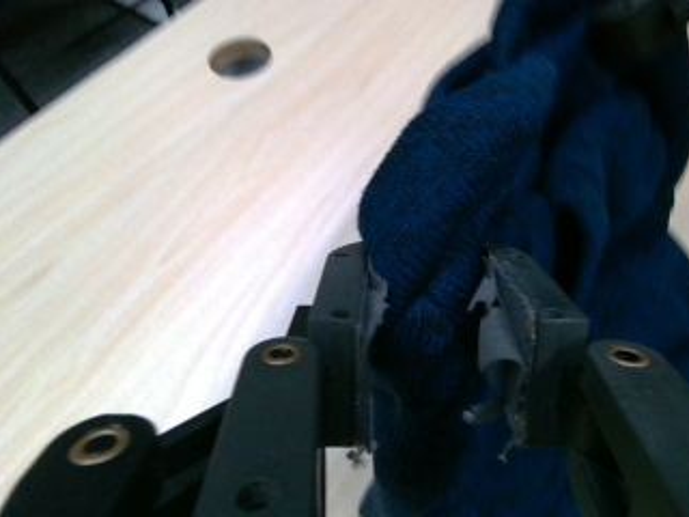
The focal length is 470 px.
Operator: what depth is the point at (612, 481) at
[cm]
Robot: 5.9 centimetres
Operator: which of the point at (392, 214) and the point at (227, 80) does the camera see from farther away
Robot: The point at (227, 80)
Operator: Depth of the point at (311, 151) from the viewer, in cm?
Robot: 32.6 centimetres
